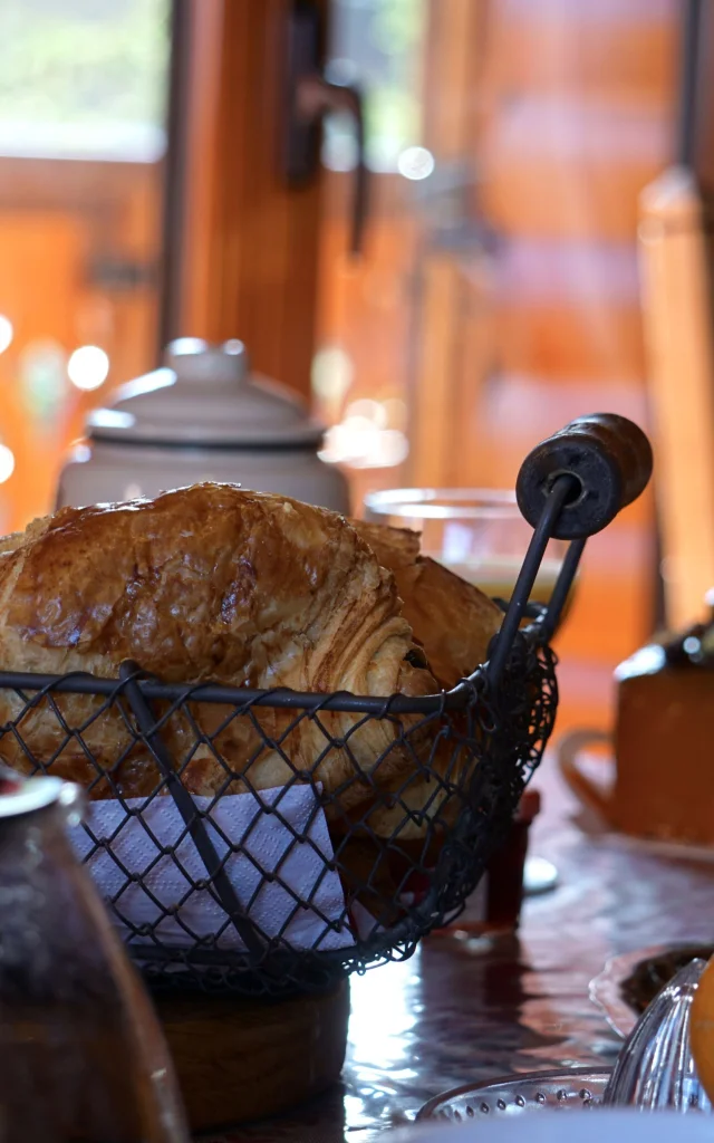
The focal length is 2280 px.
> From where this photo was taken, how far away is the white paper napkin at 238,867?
59.0 cm
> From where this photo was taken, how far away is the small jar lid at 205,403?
91.4 cm
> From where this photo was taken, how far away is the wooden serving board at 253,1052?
60.5 cm
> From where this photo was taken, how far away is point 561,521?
61.9 cm
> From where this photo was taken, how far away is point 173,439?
89.5 cm
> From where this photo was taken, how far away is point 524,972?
74.7 cm
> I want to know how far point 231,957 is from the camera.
59.3 cm
